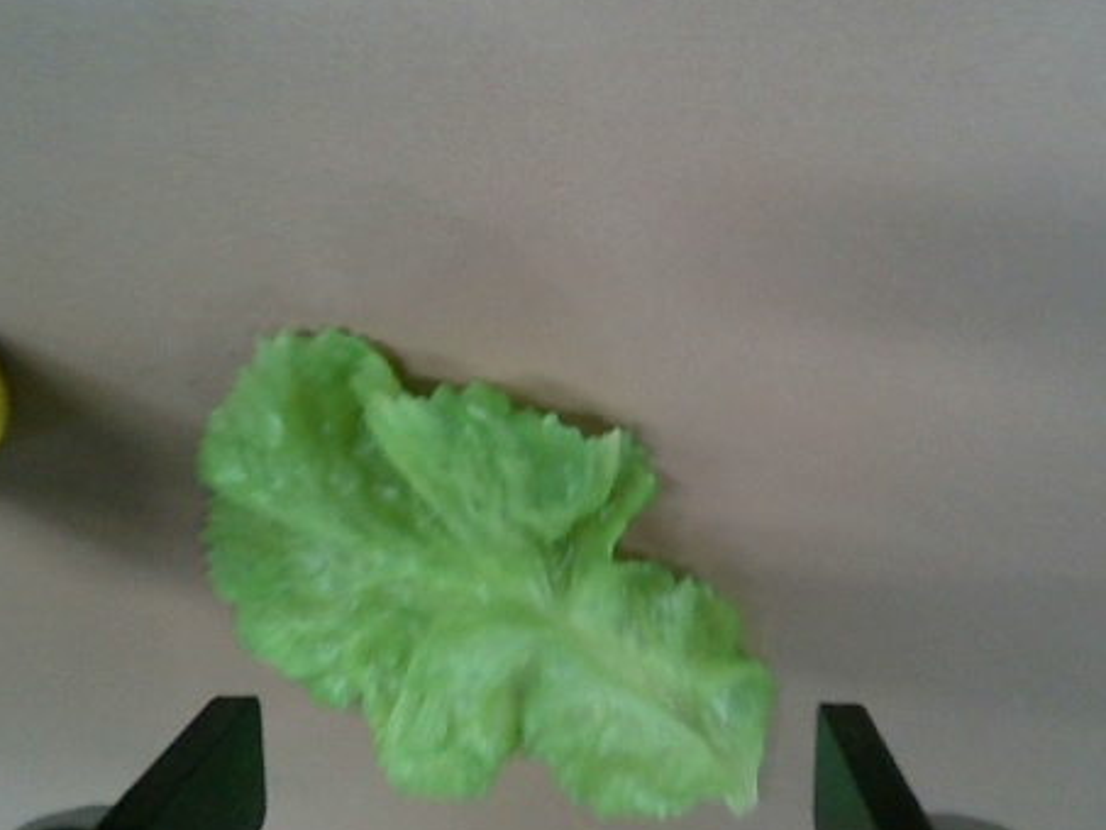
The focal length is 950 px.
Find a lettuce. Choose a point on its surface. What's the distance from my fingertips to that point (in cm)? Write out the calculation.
Where the fingertips would meet: at (547, 724), depth ≈ 16.4 cm
Lettuce: at (411, 548), depth ≈ 23.4 cm
Forward = object depth − fingertip depth = 23.4 − 16.4 = 7.0 cm
Right of the fingertips ≈ -3.8 cm
Down from the fingertips ≈ -1.8 cm
Distance = √(forward² + right² + down²) = √(7.0² + (-3.8)² + (-1.8)²) = 8.2 cm
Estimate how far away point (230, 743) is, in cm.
13.7
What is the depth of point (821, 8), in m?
0.194
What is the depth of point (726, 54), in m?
0.199
